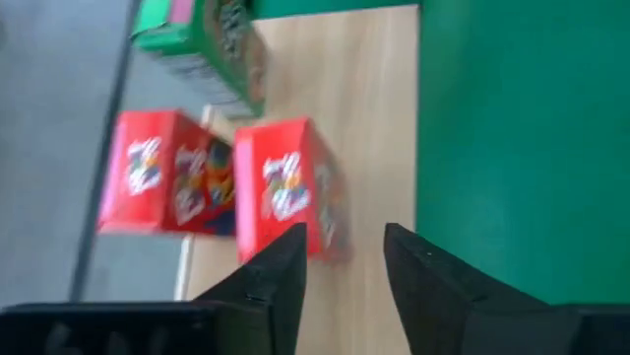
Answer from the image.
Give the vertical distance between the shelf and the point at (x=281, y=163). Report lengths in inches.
4.8
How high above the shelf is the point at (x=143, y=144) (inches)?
4.8
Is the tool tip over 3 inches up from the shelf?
Yes.
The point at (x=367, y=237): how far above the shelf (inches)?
0.0
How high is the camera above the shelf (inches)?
10.4
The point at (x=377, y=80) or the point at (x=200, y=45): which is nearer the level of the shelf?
point at (x=377, y=80)
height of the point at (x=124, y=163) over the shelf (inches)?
4.8
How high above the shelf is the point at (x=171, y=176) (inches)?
4.5
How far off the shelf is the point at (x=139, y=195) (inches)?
4.8
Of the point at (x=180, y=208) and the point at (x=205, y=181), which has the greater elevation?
point at (x=180, y=208)
